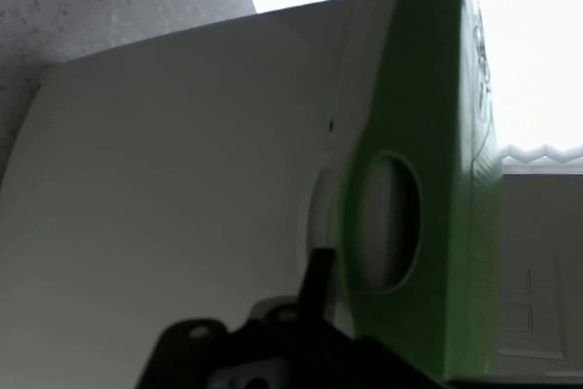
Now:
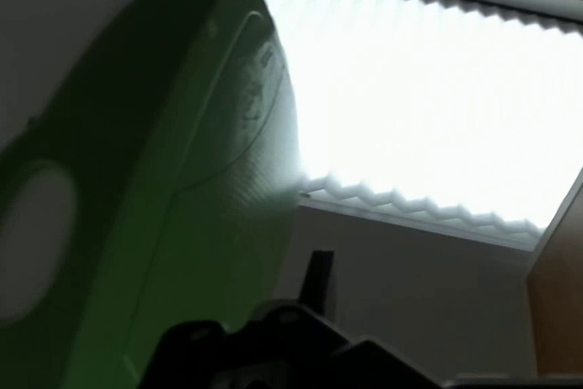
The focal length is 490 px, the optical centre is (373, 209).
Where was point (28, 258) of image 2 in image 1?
[363, 217]
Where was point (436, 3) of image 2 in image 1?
out of view
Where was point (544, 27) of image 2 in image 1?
out of view
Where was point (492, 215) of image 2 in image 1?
out of view
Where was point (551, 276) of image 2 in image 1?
out of view
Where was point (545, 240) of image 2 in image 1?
out of view
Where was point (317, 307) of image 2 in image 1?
on the gripper
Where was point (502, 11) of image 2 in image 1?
out of view
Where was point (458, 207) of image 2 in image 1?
out of view
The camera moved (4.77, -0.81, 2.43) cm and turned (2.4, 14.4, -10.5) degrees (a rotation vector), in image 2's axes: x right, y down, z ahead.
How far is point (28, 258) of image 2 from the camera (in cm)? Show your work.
Match in image 1: (363, 217)
Lens distortion: small
With the camera's turn undone = (363, 217) rotated by (-2.4, -14.4, 10.5) degrees = (234, 225)
Disparity in x = 234 − 28 = 206 px
Pixels from centre = 234 − 373 = -139 px
Depth = (focal length × move right − pixels from centre × move ahead) / disparity = (490 × 4.77 − (-139) × 2.43) / 206 = (2337.3 − (-337.77)) / 206 = 2675.07 / 206 = 13.0 cm
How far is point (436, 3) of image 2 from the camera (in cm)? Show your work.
Match in image 1: out of view, so can't triangulate
Estimated depth ≈ 133.0 cm
